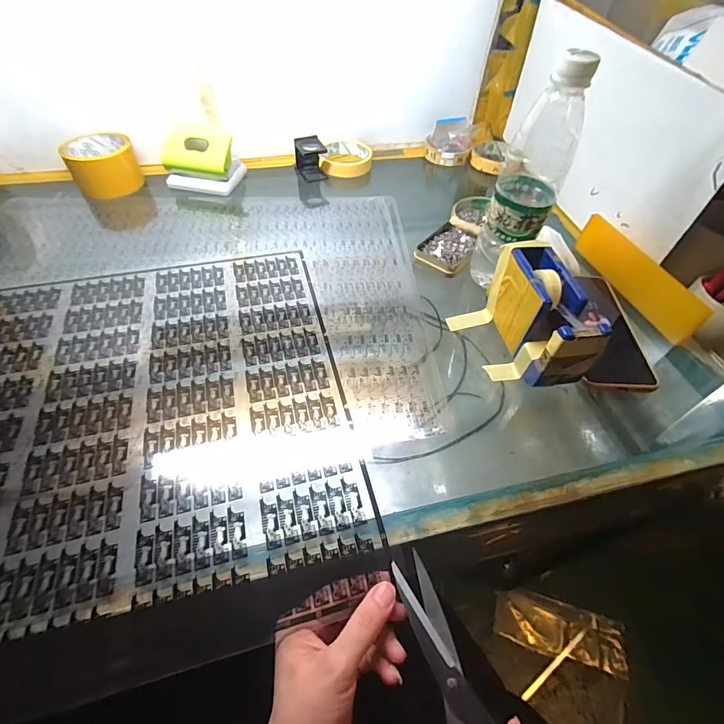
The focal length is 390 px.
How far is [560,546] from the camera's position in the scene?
42.05 inches

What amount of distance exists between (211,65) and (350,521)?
2.719 ft

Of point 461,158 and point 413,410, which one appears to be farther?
point 461,158

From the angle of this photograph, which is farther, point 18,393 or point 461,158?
point 461,158

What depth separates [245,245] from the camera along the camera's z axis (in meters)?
0.512

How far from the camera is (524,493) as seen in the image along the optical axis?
1.063ft

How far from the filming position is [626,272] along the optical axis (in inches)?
18.59

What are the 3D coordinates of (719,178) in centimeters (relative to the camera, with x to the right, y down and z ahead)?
(34.5, -17.7, 37.8)

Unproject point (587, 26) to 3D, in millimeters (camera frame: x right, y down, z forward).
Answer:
(294, -438, 510)

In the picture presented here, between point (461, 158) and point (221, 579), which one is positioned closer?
point (221, 579)

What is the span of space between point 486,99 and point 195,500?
2.618 feet

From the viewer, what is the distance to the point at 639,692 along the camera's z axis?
92.0 cm

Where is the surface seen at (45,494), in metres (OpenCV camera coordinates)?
(-0.246, 0.103, 0.304)

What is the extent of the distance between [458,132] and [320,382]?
1.785 ft

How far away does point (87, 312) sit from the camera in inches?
16.81

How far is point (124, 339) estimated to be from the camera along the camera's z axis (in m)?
0.402

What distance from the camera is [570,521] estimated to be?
1058 millimetres

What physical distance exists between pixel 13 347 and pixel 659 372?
28.64 inches

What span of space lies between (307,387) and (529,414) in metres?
0.337

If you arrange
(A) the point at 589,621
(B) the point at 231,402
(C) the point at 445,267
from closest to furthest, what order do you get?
1. (B) the point at 231,402
2. (C) the point at 445,267
3. (A) the point at 589,621

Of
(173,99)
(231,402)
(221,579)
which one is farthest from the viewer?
(173,99)

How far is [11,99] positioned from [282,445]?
66.2 centimetres

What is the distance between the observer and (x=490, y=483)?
51.3cm
